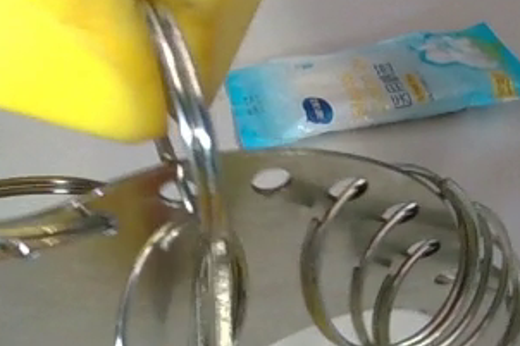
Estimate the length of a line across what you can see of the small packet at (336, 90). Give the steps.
True size ≈ 17.2 cm
Edges: (232, 111), (513, 57)
Size in the image = √((513 - 232)² + (111 - 57)²) = 286 px
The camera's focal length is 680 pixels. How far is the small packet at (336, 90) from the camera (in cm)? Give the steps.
Depth = focal length × true size / size in the image = 680 × 17.2 / 286 = 40.9 cm
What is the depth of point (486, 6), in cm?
48.8
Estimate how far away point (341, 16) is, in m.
0.495
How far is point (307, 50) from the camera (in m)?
0.461
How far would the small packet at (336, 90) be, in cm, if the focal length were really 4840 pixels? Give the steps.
Depth = focal length × true size / size in the image = 4840 × 17.2 / 286 = 291.1 cm
